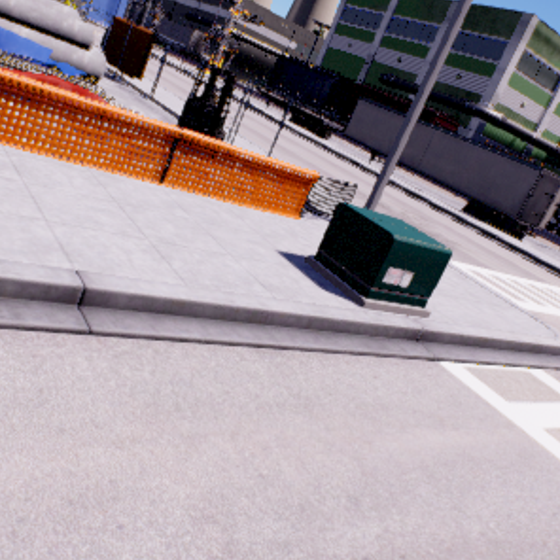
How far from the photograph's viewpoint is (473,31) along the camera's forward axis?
52.7 m

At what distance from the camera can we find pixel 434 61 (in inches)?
494

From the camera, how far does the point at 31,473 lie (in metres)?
3.63

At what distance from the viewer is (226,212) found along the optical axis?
34.2 ft

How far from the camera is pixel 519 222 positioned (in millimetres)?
30401

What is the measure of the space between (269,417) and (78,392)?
1.65 metres

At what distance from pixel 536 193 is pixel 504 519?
27417 mm

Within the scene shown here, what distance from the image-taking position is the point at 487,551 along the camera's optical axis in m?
4.78

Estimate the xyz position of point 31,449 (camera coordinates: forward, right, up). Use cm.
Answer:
(381, -155, -105)

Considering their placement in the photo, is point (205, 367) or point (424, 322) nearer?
point (205, 367)

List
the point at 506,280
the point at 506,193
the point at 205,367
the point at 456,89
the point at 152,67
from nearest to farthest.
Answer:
the point at 205,367 < the point at 506,280 < the point at 506,193 < the point at 152,67 < the point at 456,89

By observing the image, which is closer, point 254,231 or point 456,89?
point 254,231

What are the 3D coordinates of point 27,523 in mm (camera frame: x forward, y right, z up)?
(3299, -1361, -1308)

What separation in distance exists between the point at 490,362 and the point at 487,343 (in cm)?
54

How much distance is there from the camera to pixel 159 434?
176 inches

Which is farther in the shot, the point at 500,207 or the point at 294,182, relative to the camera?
the point at 500,207

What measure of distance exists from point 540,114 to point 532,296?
44.1 meters

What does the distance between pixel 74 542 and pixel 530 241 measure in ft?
116

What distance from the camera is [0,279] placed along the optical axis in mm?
5120

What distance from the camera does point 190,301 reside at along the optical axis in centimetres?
628

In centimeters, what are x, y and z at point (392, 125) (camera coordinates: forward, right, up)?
(3781, 710, 973)

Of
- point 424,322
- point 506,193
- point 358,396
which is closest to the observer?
point 358,396

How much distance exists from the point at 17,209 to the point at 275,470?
417 cm
